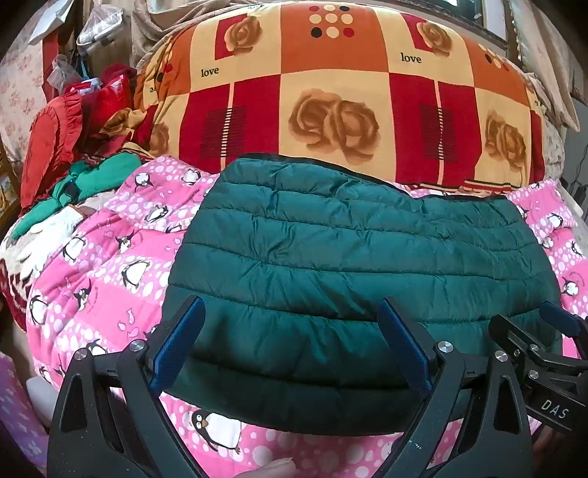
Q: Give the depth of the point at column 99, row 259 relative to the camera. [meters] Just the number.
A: 0.295
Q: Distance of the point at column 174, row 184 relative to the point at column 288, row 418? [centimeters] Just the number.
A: 48.8
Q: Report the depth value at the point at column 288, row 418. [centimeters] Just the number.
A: 11.1
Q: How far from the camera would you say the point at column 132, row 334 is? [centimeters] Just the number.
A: 20.6
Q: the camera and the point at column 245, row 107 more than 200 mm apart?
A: Yes.
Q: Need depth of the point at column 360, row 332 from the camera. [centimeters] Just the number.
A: 13.2
